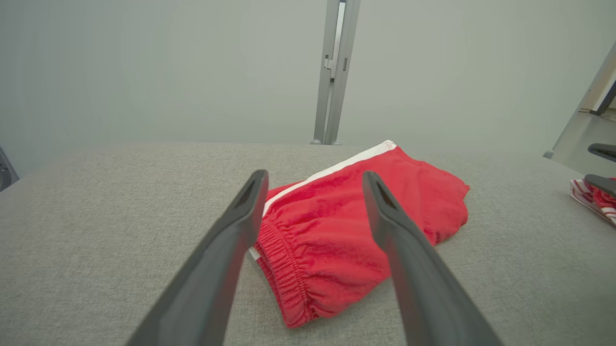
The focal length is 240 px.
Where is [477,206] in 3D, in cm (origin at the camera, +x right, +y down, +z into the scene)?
(23.8, 5.9, 32.2)

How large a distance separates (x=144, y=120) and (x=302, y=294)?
75.4 centimetres

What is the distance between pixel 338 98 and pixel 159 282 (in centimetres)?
64.7

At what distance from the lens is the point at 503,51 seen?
27.56 inches

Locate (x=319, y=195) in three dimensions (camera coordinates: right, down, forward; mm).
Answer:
(13, 33, 259)

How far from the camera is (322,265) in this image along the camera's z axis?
0.543ft

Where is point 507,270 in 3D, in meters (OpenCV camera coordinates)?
(0.209, 0.111, 0.236)

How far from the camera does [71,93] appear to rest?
0.628 metres

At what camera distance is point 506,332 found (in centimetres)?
18.6

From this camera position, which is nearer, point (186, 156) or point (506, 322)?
point (506, 322)

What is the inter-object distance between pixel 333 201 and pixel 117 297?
20.3 centimetres

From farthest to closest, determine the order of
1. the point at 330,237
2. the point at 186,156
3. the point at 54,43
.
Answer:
the point at 54,43
the point at 186,156
the point at 330,237

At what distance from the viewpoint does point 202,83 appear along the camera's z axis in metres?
0.661

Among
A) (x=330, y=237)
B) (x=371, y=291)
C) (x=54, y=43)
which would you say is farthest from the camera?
(x=54, y=43)

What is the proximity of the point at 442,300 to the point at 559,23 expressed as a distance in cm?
108.1

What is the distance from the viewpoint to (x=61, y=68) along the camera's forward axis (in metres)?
0.594

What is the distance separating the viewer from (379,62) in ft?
2.232

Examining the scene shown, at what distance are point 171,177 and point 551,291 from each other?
46.0 cm

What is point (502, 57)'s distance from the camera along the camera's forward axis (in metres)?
0.710

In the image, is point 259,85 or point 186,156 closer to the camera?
point 186,156

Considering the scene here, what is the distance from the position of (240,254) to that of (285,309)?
106mm

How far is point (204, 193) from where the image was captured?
29.6 cm

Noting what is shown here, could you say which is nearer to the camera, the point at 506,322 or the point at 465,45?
the point at 506,322
